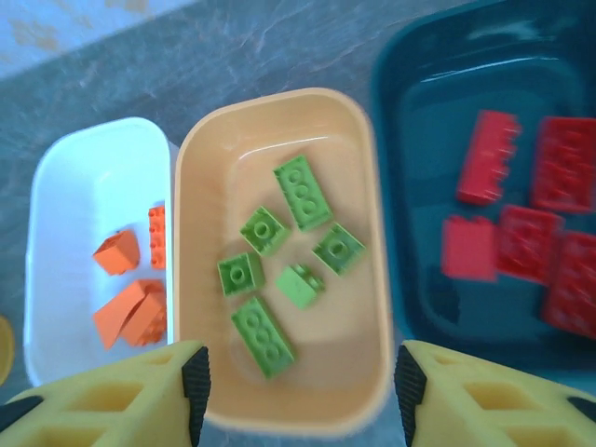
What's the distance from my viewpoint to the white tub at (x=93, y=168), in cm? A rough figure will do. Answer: ~40cm.
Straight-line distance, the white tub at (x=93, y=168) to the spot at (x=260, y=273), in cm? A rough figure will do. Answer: ~23cm.
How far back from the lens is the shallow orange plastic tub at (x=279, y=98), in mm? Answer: ~282mm.
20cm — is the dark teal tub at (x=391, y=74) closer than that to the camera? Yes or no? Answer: No.
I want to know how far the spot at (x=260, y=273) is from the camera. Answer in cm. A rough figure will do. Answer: ~32cm.
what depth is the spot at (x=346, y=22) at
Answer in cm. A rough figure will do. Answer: ~35cm.
